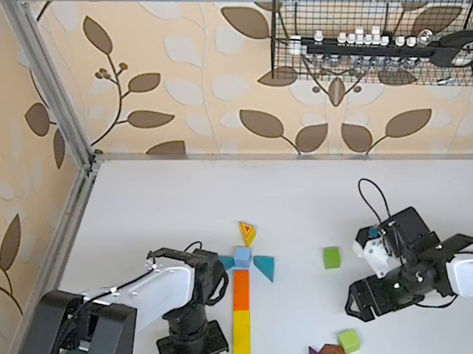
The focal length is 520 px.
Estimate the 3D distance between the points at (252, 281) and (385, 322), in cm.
29.7
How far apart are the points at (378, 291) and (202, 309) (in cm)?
28.1
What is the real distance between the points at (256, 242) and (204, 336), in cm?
31.7
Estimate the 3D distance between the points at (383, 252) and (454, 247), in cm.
18.3
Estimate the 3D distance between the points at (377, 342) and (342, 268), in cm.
17.8
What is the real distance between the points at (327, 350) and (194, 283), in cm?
33.9
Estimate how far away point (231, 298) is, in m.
0.99
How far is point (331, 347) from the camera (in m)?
0.92
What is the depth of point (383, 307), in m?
0.84
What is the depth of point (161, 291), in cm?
61.4
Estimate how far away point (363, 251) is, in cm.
88.8
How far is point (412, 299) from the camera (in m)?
0.82
